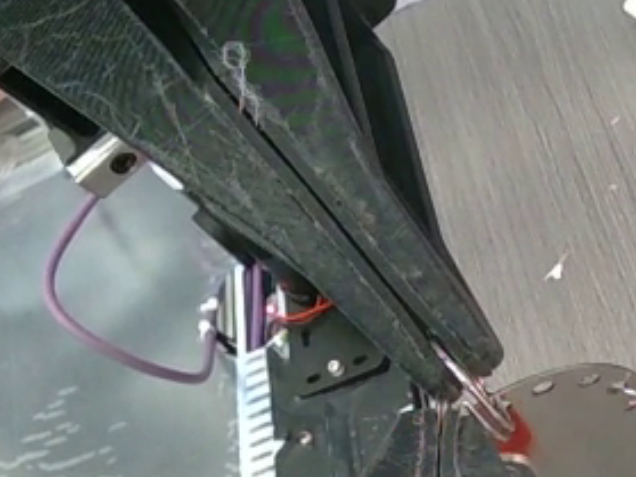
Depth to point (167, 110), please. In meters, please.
Roughly 0.142 metres from the viewpoint.

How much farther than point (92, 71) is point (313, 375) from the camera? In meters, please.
The gap is 0.460 metres.

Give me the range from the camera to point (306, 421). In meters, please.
0.588 metres or so.

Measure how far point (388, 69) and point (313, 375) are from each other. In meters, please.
Best guess: 0.426 metres.

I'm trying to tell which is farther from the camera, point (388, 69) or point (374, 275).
I think point (388, 69).

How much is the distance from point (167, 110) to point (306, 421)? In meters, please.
0.467 metres or so.

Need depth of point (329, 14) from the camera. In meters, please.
That's 0.171 metres.

